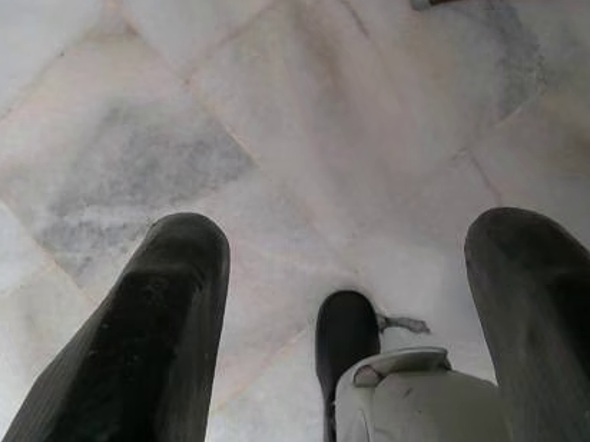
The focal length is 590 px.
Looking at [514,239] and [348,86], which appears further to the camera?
[348,86]

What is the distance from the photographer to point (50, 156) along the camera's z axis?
0.685 meters

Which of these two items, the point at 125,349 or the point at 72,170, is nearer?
the point at 125,349

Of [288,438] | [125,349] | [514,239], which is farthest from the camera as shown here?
[288,438]

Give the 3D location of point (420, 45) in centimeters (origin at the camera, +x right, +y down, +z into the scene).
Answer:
(14.5, -20.5, 68.2)

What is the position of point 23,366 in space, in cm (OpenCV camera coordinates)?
(-30.8, 16.5, 68.0)

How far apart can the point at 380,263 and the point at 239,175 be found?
18.8 cm

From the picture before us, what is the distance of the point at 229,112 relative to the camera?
0.681 m

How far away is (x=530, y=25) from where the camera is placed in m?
0.684

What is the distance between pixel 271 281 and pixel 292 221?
0.236 feet

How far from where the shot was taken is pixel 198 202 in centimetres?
67.7

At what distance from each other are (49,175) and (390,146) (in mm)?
391

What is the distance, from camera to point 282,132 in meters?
0.677

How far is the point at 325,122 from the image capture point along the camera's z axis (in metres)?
0.677

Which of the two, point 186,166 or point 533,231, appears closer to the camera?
point 533,231

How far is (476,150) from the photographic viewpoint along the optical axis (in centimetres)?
67.2

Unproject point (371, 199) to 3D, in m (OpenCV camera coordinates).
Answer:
(0.086, -0.025, 0.670)

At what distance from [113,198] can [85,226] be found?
0.151ft

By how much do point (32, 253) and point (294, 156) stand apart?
31.8 centimetres

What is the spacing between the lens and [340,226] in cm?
67.0

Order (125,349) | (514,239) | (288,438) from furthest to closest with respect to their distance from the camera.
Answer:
1. (288,438)
2. (514,239)
3. (125,349)

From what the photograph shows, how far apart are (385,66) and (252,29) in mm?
160

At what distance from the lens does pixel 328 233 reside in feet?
2.197
